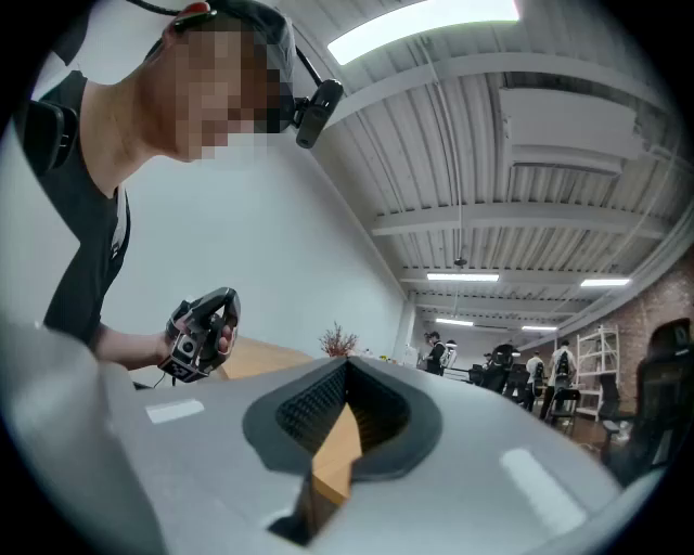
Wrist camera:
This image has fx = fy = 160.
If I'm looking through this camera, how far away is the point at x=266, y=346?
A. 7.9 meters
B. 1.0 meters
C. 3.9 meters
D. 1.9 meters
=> B
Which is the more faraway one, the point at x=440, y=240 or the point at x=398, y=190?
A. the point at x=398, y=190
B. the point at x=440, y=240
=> B
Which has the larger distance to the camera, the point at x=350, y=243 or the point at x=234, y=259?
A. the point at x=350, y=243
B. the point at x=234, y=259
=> A
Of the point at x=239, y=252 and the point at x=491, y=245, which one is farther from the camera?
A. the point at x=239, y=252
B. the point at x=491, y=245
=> B
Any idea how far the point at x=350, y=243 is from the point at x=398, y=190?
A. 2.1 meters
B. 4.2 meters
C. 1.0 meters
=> C
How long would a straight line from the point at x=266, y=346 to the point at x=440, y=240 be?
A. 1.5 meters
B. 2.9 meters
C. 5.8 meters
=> B
